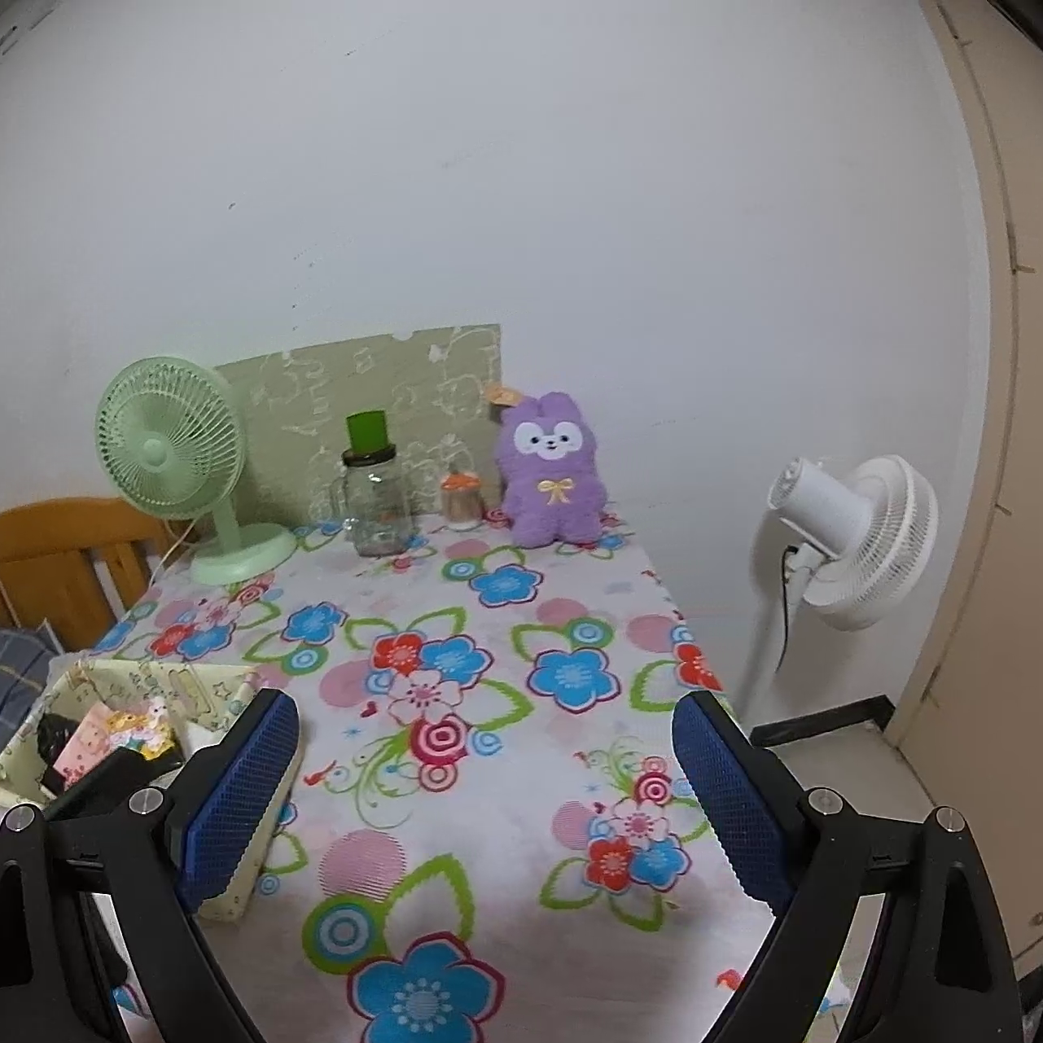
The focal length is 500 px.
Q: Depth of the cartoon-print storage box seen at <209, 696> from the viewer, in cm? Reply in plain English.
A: In camera coordinates, the cartoon-print storage box seen at <209, 696> has a depth of 32 centimetres.
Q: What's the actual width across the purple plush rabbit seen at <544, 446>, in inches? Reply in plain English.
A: For the purple plush rabbit seen at <544, 446>, the width is 5 inches.
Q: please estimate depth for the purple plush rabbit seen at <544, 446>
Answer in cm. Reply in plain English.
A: Measured from the camera, the purple plush rabbit seen at <544, 446> is 64 centimetres away.
